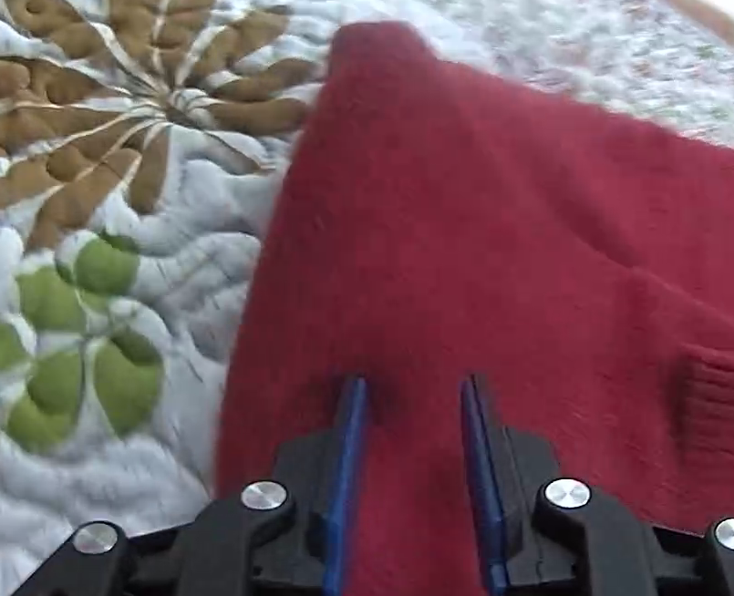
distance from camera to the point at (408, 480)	13.2 centimetres
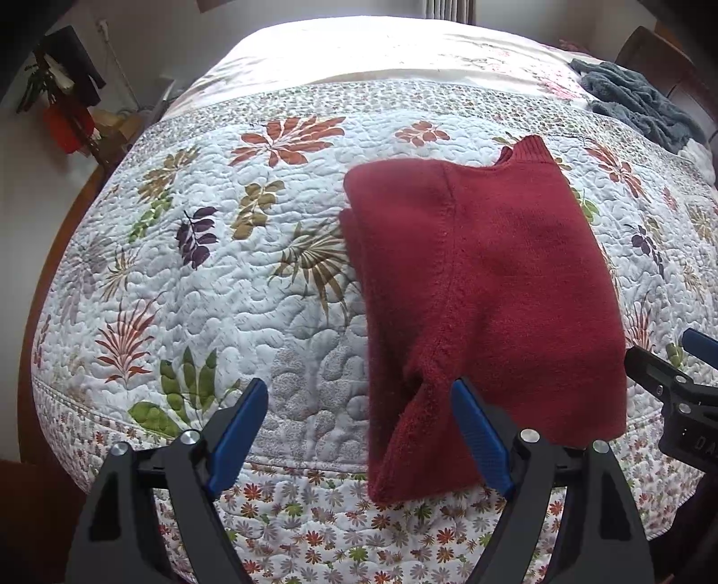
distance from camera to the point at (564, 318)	15.8 centimetres
